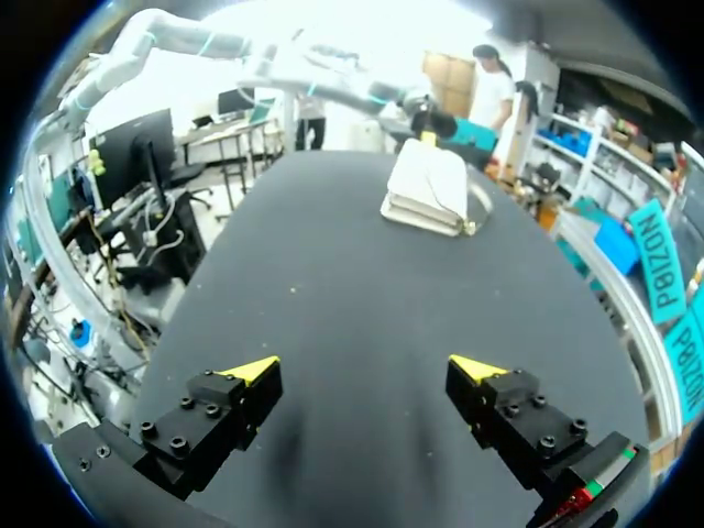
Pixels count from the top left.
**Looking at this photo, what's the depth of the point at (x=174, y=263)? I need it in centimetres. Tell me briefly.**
94 cm or so.

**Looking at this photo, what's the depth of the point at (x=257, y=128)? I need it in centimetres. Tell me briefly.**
148 cm or so.

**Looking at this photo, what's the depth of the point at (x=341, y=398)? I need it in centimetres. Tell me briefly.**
17 cm or so.

